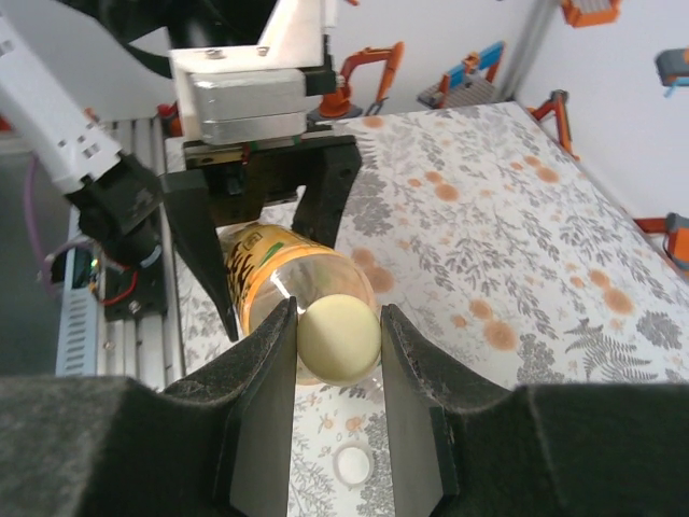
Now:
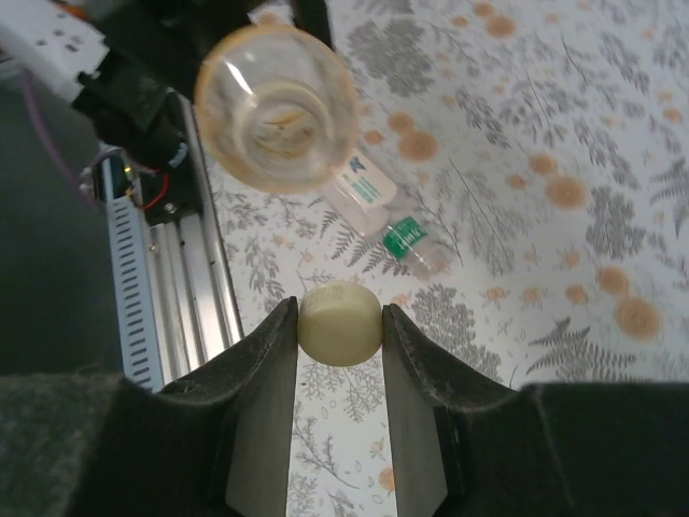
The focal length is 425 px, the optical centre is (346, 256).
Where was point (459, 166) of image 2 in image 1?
[411, 302]
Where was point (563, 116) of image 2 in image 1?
[496, 271]
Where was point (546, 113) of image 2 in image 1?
[483, 267]
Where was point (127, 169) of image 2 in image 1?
[94, 262]
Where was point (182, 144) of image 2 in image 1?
[157, 247]
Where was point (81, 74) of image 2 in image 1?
[86, 176]
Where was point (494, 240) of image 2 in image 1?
hidden
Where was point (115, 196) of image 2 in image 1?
[74, 286]
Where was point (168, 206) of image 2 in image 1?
[132, 304]
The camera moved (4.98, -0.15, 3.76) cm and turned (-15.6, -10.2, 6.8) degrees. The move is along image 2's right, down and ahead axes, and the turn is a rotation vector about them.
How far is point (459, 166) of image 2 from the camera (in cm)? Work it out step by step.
In image 1: (411, 302)
Lens distortion: small
Corrected for the turn = (411, 302) rotated by (15.6, 10.2, -6.8) degrees = (491, 172)
Disparity in x = 491 - 459 = 32 px
Pixels from centre = 491 - 346 = 145 px
Depth = (focal length × move right - pixels from centre × move ahead) / disparity = (425 × 4.98 - 145 × 3.76) / 32 = (2116.5 - 545.2) / 32 = 1571.3 / 32 = 49.1 cm
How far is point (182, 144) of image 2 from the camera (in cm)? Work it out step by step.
In image 1: (157, 247)
Lens distortion: small
Corrected for the turn = (157, 247) rotated by (15.6, 10.2, -6.8) degrees = (230, 150)
Disparity in x = 230 - 182 = 48 px
Pixels from centre = 230 - 346 = -116 px
Depth = (focal length × move right - pixels from centre × move ahead) / disparity = (425 × 4.98 - (-116) × 3.76) / 48 = (2116.5 - (-436.16)) / 48 = 2552.66 / 48 = 53.2 cm
